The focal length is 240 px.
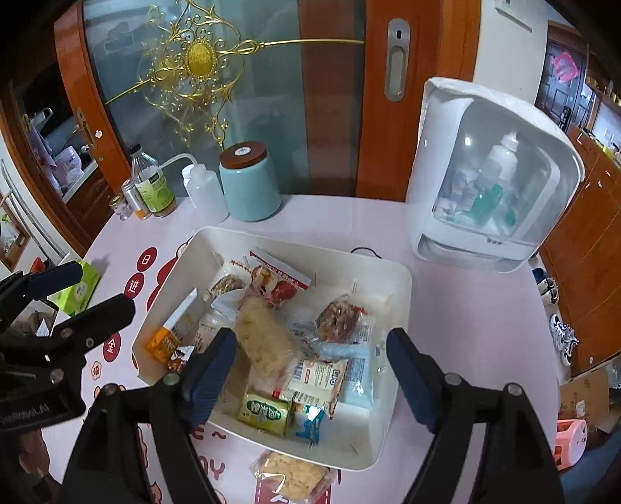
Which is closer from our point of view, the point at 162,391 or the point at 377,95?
the point at 162,391

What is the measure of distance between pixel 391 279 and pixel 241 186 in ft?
0.963

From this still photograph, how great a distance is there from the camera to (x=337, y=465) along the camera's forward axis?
0.540 ft

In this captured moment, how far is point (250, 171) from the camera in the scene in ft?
1.220

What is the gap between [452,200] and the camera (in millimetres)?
283

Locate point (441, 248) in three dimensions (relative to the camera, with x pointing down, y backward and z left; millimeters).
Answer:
(-30, -345, -213)

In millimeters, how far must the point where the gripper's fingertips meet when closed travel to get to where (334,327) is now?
156

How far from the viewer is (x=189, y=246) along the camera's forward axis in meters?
0.323

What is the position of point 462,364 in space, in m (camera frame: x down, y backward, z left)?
(0.147, -0.283, -0.229)

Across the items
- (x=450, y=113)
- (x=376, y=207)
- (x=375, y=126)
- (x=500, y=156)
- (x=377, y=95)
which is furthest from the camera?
(x=376, y=207)

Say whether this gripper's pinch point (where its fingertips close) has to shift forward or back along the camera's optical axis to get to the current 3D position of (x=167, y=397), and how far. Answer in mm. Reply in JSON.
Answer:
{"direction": "back", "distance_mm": 66}

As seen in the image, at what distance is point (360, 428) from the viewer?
0.242 m

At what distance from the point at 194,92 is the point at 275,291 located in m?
0.430

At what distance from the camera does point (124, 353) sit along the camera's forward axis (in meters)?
0.308

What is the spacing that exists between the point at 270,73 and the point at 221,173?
0.214 meters

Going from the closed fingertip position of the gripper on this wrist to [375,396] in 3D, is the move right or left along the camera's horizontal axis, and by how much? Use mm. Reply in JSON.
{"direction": "right", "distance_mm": 75}

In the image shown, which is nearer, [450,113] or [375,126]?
[450,113]

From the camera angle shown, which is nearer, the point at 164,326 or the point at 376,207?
the point at 164,326

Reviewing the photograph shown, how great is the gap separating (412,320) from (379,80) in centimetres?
40.2

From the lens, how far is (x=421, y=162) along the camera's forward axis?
0.312 meters

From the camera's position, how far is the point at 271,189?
429 millimetres

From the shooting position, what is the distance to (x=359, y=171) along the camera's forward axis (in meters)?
0.471

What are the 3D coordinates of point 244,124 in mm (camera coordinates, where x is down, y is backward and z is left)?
(-296, -415, 138)

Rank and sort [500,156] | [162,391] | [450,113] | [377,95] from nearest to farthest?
[162,391] < [450,113] < [500,156] < [377,95]

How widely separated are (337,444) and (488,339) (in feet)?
0.946

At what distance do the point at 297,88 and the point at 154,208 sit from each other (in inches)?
16.35

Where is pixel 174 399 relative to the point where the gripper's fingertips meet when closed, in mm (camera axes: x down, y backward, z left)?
(11, 64, 50)
